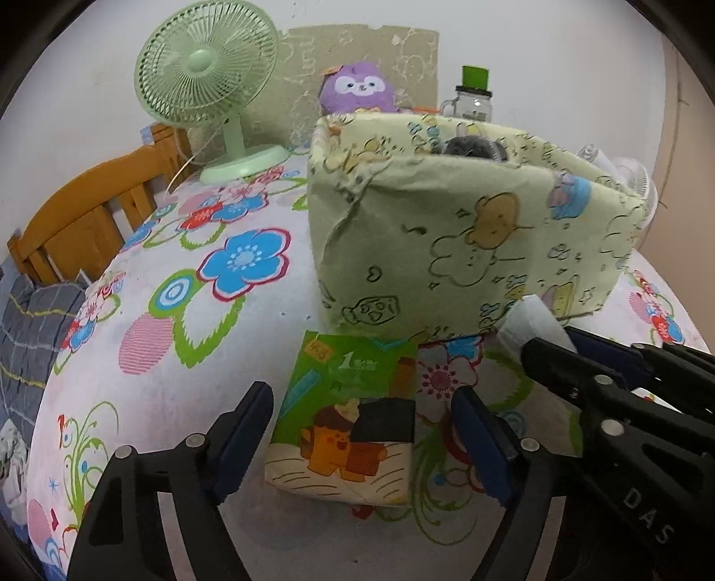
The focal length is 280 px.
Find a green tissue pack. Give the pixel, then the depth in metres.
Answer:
[344, 425], 0.097 metres

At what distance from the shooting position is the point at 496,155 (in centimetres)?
14.6

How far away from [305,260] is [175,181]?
0.521 m

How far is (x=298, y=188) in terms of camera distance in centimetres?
31.7

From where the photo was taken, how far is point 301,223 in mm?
248

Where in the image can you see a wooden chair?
[90, 210]

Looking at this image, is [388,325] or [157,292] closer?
[388,325]

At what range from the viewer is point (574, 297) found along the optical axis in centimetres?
13.2

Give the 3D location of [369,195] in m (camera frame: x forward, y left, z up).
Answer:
(0.073, -0.003, 0.033)

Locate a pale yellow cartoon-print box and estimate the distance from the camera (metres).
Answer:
[469, 242], 0.092 metres

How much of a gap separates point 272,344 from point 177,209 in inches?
12.72

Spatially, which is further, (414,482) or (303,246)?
(303,246)

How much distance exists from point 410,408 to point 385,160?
3.41 inches

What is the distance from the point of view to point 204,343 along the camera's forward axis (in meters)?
0.155

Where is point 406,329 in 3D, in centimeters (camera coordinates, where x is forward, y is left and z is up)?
(12.6, -2.1, -0.8)

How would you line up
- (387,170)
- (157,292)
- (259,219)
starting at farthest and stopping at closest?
(259,219), (157,292), (387,170)

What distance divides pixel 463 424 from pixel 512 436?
0.084 ft

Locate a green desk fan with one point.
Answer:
(210, 81)

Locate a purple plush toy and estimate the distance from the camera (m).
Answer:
(358,87), 0.367 m

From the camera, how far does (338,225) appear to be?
8.1 cm

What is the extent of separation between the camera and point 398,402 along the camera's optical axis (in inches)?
3.99
